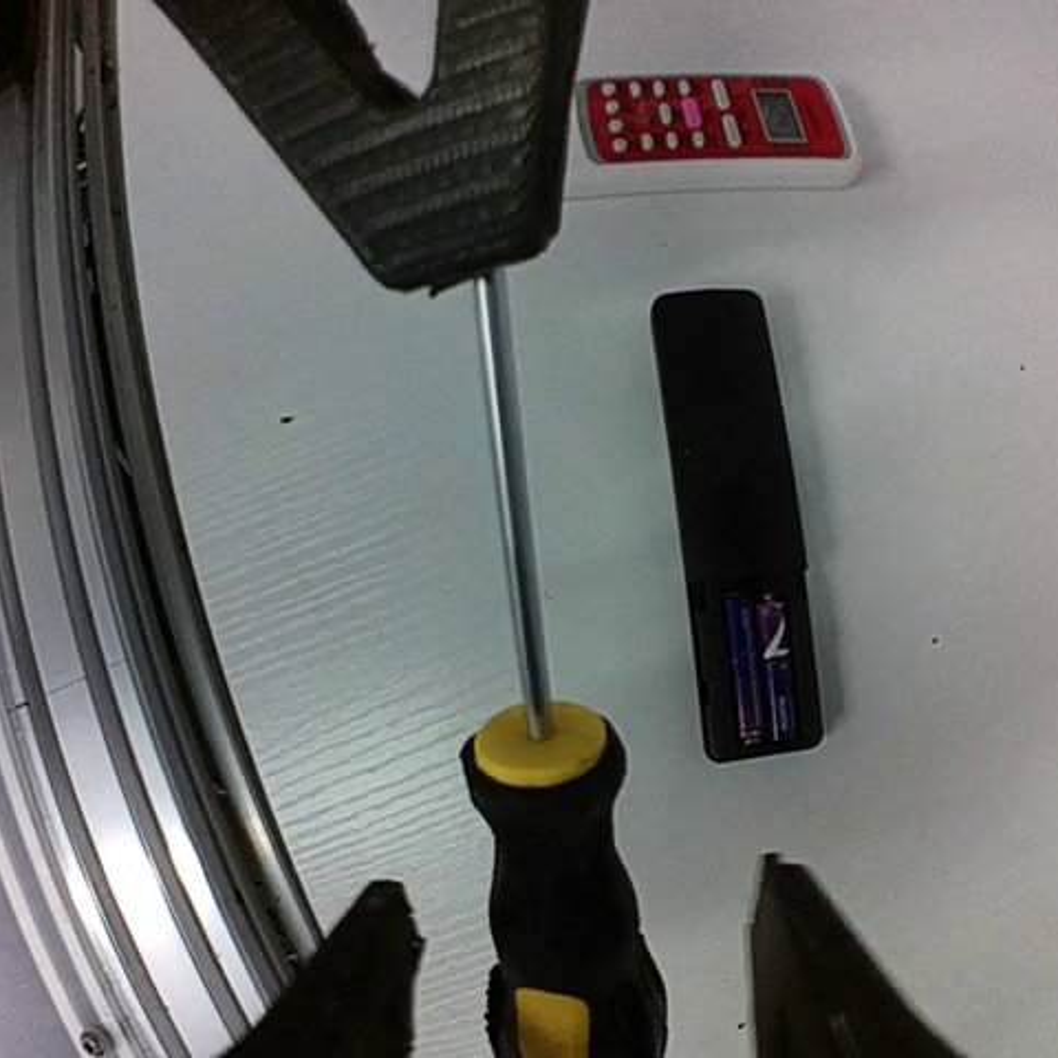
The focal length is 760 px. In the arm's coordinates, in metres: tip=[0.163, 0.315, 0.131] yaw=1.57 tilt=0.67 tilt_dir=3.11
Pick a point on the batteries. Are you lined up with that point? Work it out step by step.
Batteries: at (765, 662)
Where the gripper would land if lowered straight down: (576, 916)
Gap right in the image ≈ 0.061 m
Gap up in the image ≈ 0.038 m
Image right, in the arm's axes = (cos(yaw), sin(yaw)) = (cos(1.57), sin(1.57)) = (0.001, 1.000)
Image up, in the arm's axes = (-sin(yaw), cos(yaw)) = (-1.000, 0.001)
Move = gap right · image right + gap up · image up = 0.061 · (0.001, 1.000) + 0.038 · (-1.000, 0.001) = (-0.038, 0.061) m
New position = tip + move = (0.163, 0.315) + (-0.038, 0.061) = (0.125, 0.376) m
Distance to move = √((-0.038)² + 0.061²) = 0.072 m
Lined up (within 0.02 m)? 0.072 ≥ 0.02, so no
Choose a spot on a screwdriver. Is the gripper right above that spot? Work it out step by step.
Screwdriver: at (554, 816)
Where the gripper would land if lowered straight down: (576, 916)
Gap right in the image ≈ -0.002 m
Gap up in the image ≈ 0.018 m
Image right, in the arm's axes = (cos(yaw), sin(yaw)) = (cos(1.57), sin(1.57)) = (0.001, 1.000)
Image up, in the arm's axes = (-sin(yaw), cos(yaw)) = (-1.000, 0.001)
Move = gap right · image right + gap up · image up = -0.002 · (0.001, 1.000) + 0.018 · (-1.000, 0.001) = (-0.018, -0.002) m
New position = tip + move = (0.163, 0.315) + (-0.018, -0.002) = (0.145, 0.313) m
Distance to move = √((-0.018)² + (-0.002)²) = 0.018 m
Lined up (within 0.02 m)? 0.018 < 0.02, so yes
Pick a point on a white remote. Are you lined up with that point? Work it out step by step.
White remote: at (713, 122)
Where the gripper would land if lowered straight down: (576, 916)
Gap right in the image ≈ 0.057 m
Gap up in the image ≈ 0.234 m
Image right, in the arm's axes = (cos(yaw), sin(yaw)) = (cos(1.57), sin(1.57)) = (0.001, 1.000)
Image up, in the arm's axes = (-sin(yaw), cos(yaw)) = (-1.000, 0.001)
Move = gap right · image right + gap up · image up = 0.057 · (0.001, 1.000) + 0.234 · (-1.000, 0.001) = (-0.234, 0.057) m
New position = tip + move = (0.163, 0.315) + (-0.234, 0.057) = (-0.071, 0.372) m
Distance to move = √((-0.234)² + 0.057²) = 0.241 m
Lined up (within 0.02 m)? 0.241 ≥ 0.02, so no
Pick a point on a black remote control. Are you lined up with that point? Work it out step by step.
Black remote control: at (741, 508)
Where the gripper would land if lowered straight down: (576, 916)
Gap right in the image ≈ 0.055 m
Gap up in the image ≈ 0.086 m
Image right, in the arm's axes = (cos(yaw), sin(yaw)) = (cos(1.57), sin(1.57)) = (0.001, 1.000)
Image up, in the arm's axes = (-sin(yaw), cos(yaw)) = (-1.000, 0.001)
Move = gap right · image right + gap up · image up = 0.055 · (0.001, 1.000) + 0.086 · (-1.000, 0.001) = (-0.086, 0.055) m
New position = tip + move = (0.163, 0.315) + (-0.086, 0.055) = (0.077, 0.370) m
Distance to move = √((-0.086)² + 0.055²) = 0.102 m
Lined up (within 0.02 m)? 0.102 ≥ 0.02, so no
